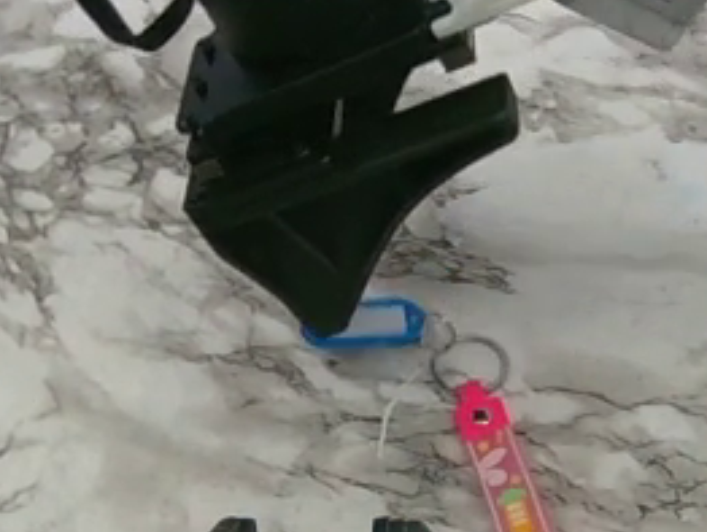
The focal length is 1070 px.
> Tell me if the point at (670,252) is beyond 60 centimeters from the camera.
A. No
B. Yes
A
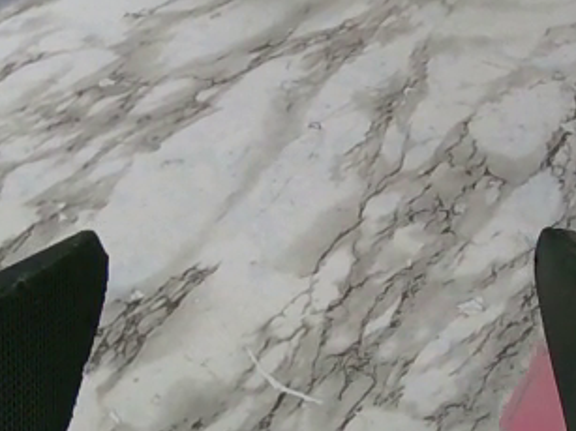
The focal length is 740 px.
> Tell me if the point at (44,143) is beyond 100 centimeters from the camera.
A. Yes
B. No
B
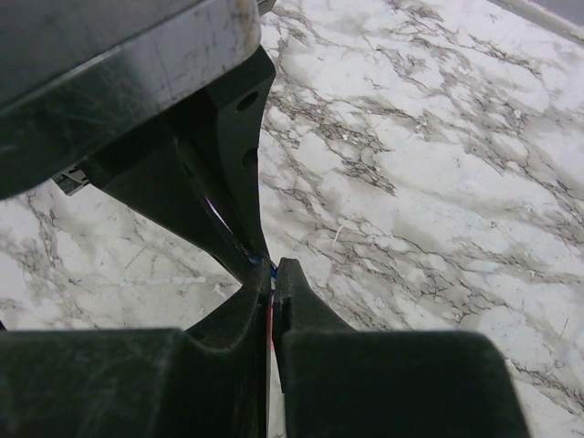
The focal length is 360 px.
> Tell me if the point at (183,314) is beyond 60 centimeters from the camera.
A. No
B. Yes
A
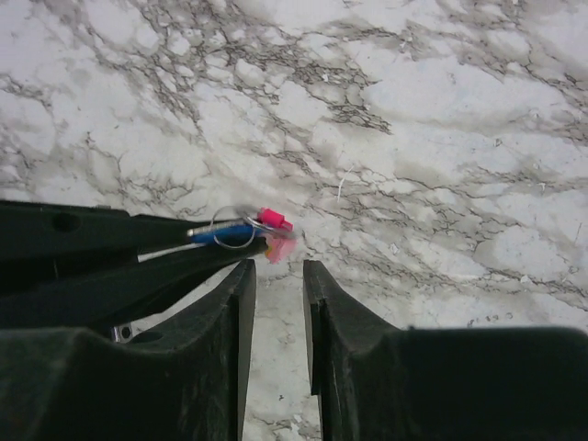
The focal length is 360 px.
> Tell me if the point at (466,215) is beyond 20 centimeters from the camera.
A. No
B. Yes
B
